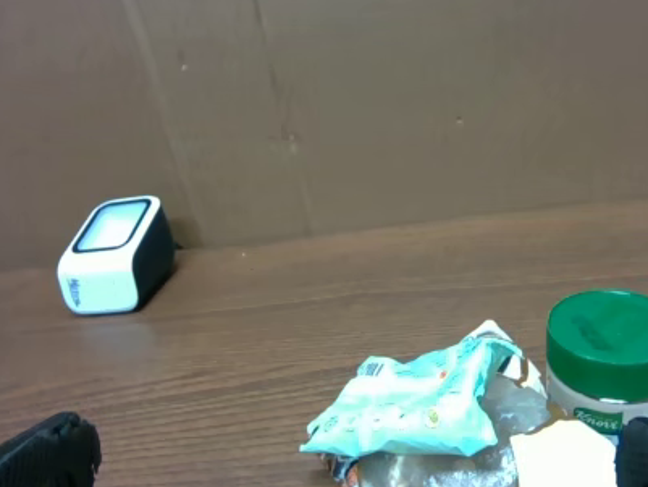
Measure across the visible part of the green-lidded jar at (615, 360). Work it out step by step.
Actual span ≈ 8.0 cm
Edges: (615, 290), (615, 440)
Apparent span = 440 − 290 = 150 px
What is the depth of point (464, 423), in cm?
24.6
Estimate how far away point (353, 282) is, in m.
0.526
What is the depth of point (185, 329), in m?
0.502
